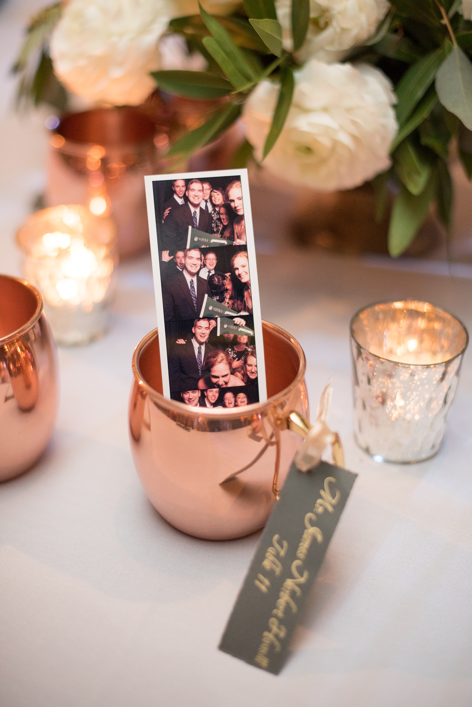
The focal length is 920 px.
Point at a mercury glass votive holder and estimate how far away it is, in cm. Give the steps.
Position in the image: (71, 268)
Opposite edges: (59, 206), (85, 342)
Apparent span = √((85 − 59)² + (342 − 206)²) = 138 px
Physical span ≈ 9.4 cm
Distance = focal length × physical span ÷ apparent span = 920 × 9.4 ÷ 138 = 62.7 cm
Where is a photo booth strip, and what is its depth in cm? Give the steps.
Position in the image: (181, 283)
Opposite edges: (181, 173), (223, 387)
Apparent span = √((223 − 181)² + (387 − 173)²) = 218 px
Physical span ≈ 10.5 cm
Distance = focal length × physical span ÷ apparent span = 920 × 10.5 ÷ 218 = 44.3 cm
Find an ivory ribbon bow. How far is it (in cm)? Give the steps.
Position in the image: (320, 438)
Opposite edges: (306, 471), (330, 383)
Apparent span = √((330 − 306)² + (471 − 383)²) = 91 px
Physical span ≈ 3.9 cm
Distance = focal length × physical span ÷ apparent span = 920 × 3.9 ÷ 91 = 39.4 cm
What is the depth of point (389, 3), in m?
0.53
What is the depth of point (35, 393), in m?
0.48
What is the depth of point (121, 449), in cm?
53.2
